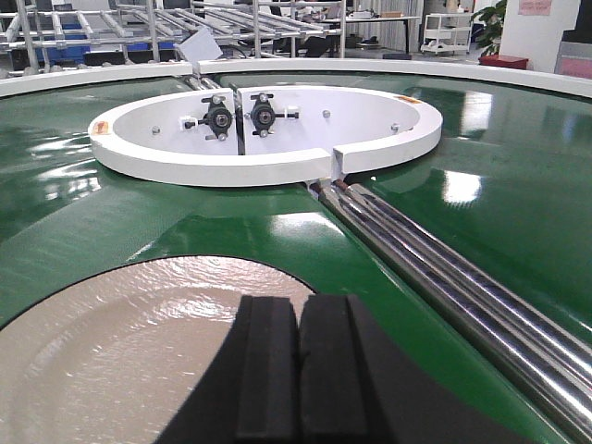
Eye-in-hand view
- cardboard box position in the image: not in this picture
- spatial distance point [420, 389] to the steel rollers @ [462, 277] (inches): 15
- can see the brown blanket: false
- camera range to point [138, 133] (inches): 37
